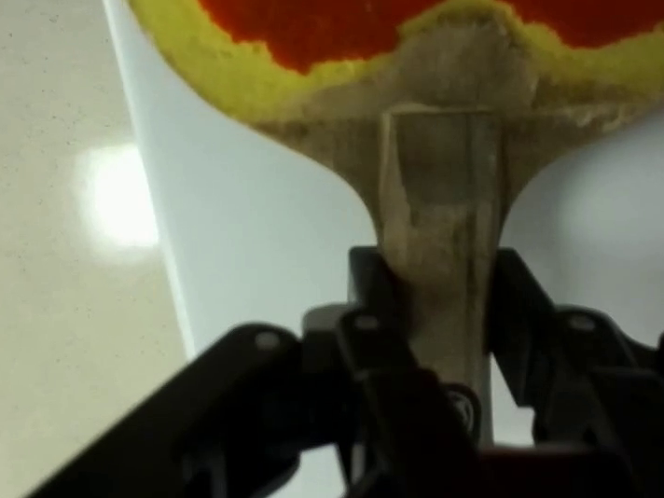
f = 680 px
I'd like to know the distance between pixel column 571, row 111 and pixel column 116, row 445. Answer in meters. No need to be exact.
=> ~0.11 m
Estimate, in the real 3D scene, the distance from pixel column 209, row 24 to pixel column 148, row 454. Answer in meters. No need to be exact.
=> ~0.08 m
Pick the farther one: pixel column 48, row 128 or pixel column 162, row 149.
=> pixel column 48, row 128
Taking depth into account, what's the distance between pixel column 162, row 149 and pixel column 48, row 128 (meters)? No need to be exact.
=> ~1.01 m
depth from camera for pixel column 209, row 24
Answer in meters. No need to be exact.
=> ~0.13 m
